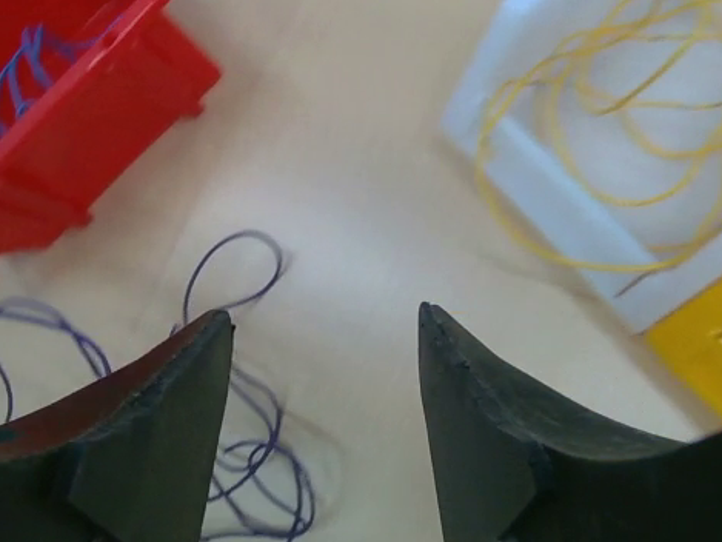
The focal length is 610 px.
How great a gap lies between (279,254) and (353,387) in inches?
2.97

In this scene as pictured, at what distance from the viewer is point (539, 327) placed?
0.269 meters

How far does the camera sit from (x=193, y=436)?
0.107m

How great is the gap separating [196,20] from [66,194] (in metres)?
0.124

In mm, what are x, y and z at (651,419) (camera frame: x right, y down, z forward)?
(119, 60, 253)

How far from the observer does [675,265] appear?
0.213 metres

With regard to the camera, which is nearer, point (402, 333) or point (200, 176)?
point (402, 333)

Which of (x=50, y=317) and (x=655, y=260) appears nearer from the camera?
(x=655, y=260)

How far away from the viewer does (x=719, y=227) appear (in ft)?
0.844

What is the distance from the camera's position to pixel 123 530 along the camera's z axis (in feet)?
0.248

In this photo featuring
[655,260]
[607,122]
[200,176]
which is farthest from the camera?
[200,176]

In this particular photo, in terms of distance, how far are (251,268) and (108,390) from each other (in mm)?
218

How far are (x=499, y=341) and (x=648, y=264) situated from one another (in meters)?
0.075

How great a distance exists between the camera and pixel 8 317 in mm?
342

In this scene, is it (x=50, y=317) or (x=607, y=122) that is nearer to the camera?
(x=607, y=122)

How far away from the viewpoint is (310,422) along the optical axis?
289mm

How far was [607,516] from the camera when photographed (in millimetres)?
49

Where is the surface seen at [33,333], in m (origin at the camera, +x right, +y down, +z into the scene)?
(-0.184, 0.035, 0.337)

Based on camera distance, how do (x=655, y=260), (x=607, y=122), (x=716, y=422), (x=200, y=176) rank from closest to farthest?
1. (x=655, y=260)
2. (x=716, y=422)
3. (x=607, y=122)
4. (x=200, y=176)

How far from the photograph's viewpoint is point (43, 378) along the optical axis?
0.330 metres

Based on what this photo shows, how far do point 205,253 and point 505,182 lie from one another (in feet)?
0.521

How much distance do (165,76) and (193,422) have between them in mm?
230

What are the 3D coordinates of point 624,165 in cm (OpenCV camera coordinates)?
(11.7, -4.7, 27.1)
